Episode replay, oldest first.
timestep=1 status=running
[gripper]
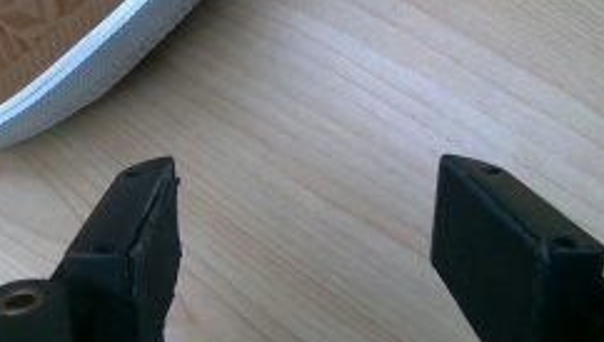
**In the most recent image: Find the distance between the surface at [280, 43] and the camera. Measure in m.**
0.186 metres

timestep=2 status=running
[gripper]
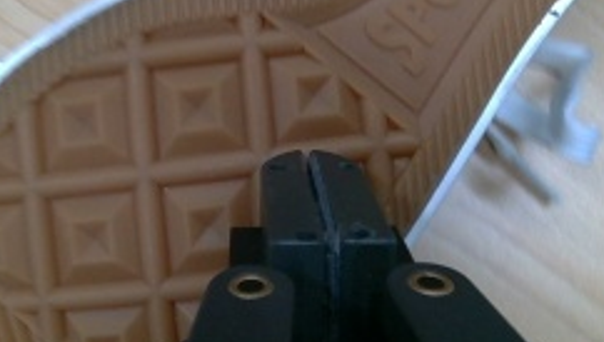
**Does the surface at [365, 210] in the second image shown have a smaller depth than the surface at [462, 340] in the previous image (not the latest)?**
yes

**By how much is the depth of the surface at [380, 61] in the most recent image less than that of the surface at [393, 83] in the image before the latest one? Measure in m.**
0.070 metres

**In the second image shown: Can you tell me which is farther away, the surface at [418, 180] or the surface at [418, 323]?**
the surface at [418, 180]

